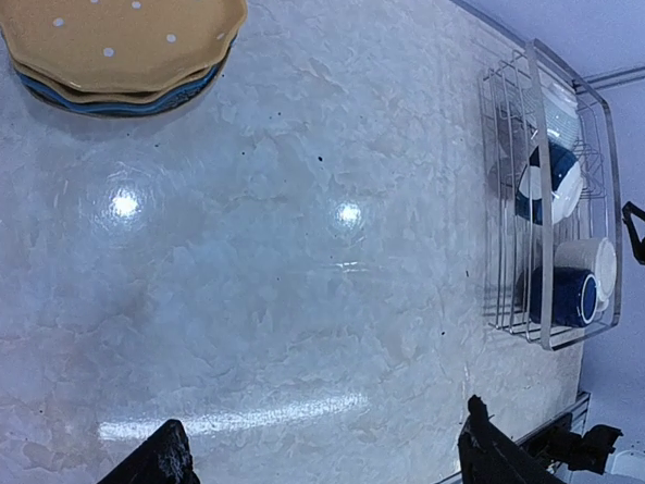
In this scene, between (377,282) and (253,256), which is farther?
(377,282)

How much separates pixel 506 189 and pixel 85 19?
1.782 ft

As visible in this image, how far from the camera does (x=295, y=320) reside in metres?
0.347

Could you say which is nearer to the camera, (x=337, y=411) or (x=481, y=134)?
(x=337, y=411)

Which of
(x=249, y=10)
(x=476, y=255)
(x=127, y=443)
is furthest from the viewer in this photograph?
(x=476, y=255)

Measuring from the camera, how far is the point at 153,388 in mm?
281

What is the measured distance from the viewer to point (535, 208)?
0.427 m

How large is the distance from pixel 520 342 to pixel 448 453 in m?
0.207

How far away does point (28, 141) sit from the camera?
23.5 centimetres

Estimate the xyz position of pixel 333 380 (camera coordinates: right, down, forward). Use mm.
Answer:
(11, 137, 365)

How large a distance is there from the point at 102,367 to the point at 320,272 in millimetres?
212

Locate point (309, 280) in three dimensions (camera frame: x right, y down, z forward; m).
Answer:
(-0.012, 0.035, 0.356)

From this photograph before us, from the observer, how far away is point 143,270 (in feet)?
0.927

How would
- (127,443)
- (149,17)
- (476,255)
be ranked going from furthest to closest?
(476,255), (127,443), (149,17)

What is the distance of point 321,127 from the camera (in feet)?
1.203

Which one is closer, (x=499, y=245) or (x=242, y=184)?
(x=242, y=184)

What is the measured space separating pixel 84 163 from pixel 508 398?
24.73 inches

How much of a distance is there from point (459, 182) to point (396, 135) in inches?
4.43

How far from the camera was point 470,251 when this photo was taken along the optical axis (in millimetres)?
471

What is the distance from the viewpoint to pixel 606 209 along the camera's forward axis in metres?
0.567

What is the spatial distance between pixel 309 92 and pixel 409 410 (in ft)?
1.206

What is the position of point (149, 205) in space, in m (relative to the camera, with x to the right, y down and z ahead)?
(-0.138, -0.030, 0.286)

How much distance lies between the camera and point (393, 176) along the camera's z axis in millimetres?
409
